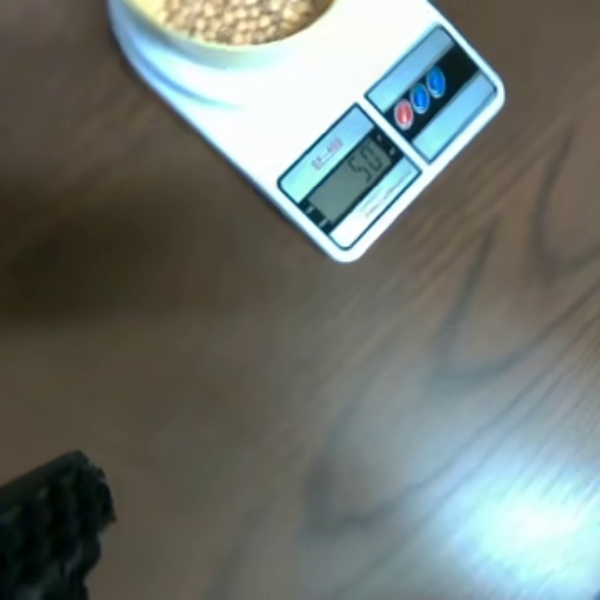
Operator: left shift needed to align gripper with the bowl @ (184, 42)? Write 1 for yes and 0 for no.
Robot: 1
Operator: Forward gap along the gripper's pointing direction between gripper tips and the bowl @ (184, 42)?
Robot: 0.202 m
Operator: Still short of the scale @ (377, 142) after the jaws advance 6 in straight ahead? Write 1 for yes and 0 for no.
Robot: 1
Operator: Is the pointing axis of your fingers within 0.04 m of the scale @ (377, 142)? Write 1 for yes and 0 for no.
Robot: 1
